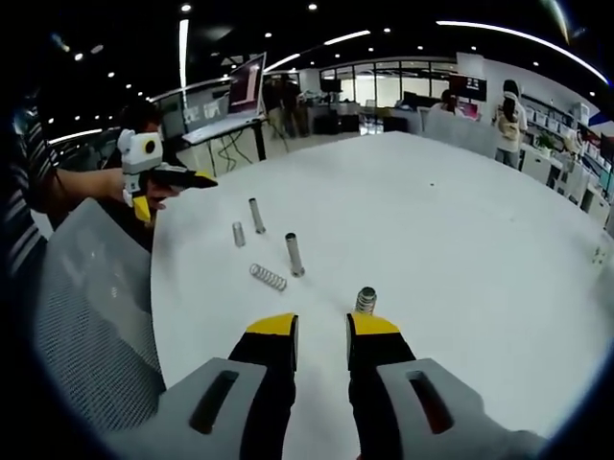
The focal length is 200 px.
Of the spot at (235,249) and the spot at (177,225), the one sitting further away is the spot at (177,225).
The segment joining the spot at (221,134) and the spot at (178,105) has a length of 196.6 inches.
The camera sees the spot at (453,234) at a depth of 10.8 inches.
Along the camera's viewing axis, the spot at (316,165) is 22.6 inches out.
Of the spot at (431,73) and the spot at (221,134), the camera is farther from the spot at (431,73).
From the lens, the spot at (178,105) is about 136.3 inches away.
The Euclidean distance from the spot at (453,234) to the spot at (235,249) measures 13.5 inches.
